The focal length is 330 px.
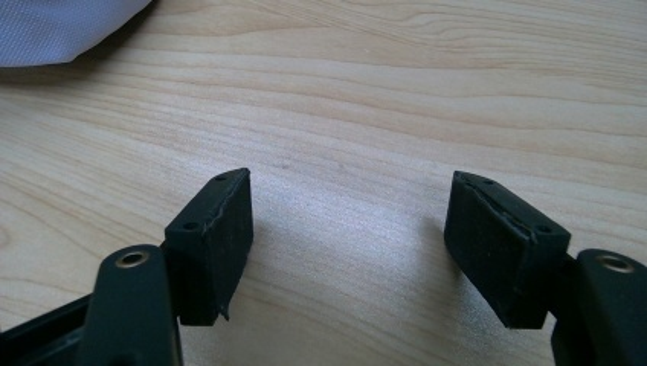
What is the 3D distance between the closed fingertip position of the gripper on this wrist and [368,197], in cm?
0.7

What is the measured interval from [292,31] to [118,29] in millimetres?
81

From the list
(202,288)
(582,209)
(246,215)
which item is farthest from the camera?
(582,209)

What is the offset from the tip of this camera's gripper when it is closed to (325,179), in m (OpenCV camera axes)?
(-0.008, -0.008, 0.003)

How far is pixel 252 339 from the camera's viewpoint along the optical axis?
0.09 metres

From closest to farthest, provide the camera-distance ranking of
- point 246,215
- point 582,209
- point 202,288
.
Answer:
point 202,288 → point 246,215 → point 582,209

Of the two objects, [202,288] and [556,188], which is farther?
[556,188]

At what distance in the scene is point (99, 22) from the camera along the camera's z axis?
0.417 ft

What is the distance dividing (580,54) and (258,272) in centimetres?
16.7

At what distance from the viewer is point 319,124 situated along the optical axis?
0.13 meters

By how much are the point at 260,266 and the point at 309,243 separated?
0.054ft

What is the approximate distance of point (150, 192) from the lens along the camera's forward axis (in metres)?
0.11

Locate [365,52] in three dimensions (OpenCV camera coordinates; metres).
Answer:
(0.019, -0.058, 0.147)

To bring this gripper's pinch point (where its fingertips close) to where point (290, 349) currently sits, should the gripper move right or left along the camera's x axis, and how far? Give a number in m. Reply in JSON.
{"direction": "left", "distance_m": 0.018}

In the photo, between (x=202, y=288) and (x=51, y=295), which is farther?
(x=51, y=295)

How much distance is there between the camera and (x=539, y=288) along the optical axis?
0.207ft

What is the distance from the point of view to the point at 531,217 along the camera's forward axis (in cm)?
6.6

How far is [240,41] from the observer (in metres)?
0.15

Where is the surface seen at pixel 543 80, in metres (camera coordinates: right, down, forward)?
(0.094, -0.044, 0.140)

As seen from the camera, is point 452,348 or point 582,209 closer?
point 452,348

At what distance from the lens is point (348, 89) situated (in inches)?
5.36

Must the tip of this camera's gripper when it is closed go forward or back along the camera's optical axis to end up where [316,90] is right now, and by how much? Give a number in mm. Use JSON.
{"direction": "forward", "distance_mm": 23}

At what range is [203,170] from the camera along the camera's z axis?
117mm

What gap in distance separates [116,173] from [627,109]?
19.7 cm

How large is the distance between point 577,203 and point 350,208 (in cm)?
7.7

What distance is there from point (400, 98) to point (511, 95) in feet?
0.15

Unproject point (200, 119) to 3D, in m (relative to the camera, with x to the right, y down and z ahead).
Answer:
(-0.047, -0.024, 0.128)
